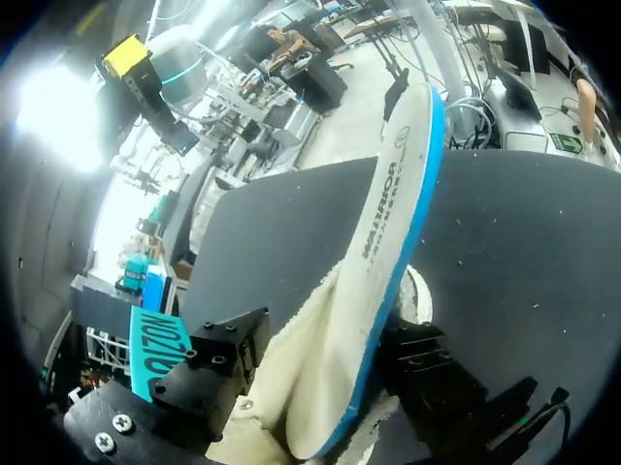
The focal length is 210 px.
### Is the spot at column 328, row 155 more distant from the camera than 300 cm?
No.

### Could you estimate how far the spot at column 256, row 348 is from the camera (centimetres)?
8.2

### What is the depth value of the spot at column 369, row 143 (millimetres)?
1279

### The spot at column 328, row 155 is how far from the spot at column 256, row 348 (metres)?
1.605

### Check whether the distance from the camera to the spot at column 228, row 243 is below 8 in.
No.

